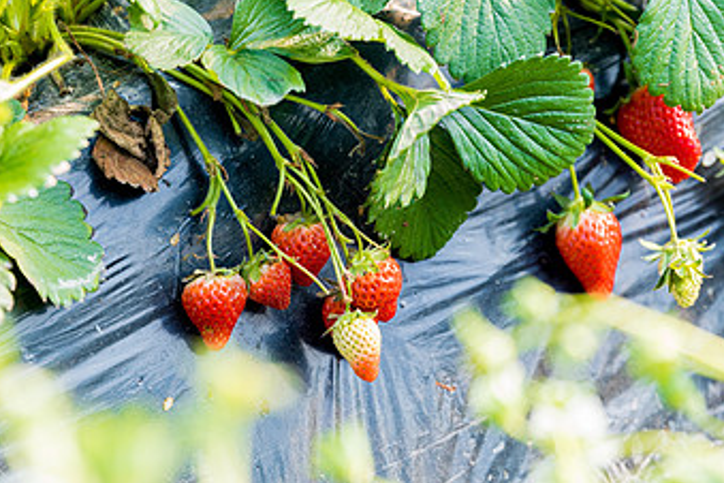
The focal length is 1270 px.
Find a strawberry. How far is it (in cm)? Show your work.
Location: (588, 240)
Endpoints: (579, 195), (603, 293)
Span in the image = sqrt((603 - 579)^2 + (293 - 195)^2) = 101 px
Physical span: about 4.7 cm
Distance = focal length * physical span / span in the image = 1270 * 4.7 / 101 = 59.1 cm
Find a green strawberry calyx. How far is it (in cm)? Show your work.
Location: (579, 206)
Endpoints: (539, 229), (628, 193)
Span in the image = sqrt((628 - 539)^2 + (229 - 193)^2) = 96 px
Physical span: about 4.5 cm
Distance = focal length * physical span / span in the image = 1270 * 4.5 / 96 = 59.5 cm
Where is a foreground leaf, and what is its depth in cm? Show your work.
Location: (524, 122)
Endpoints: (466, 165), (588, 78)
Span in the image = sqrt((588 - 466)^2 + (165 - 78)^2) = 150 px
Physical span: about 6.2 cm
Distance = focal length * physical span / span in the image = 1270 * 6.2 / 150 = 52.5 cm
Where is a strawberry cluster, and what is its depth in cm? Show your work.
Location: (302, 270)
Endpoints: (186, 285), (398, 300)
Span in the image = sqrt((398 - 186)^2 + (300 - 285)^2) = 213 px
Physical span: about 8.7 cm
Distance = focal length * physical span / span in the image = 1270 * 8.7 / 213 = 51.9 cm
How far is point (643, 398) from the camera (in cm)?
60.3
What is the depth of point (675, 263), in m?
0.565
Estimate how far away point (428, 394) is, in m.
0.559
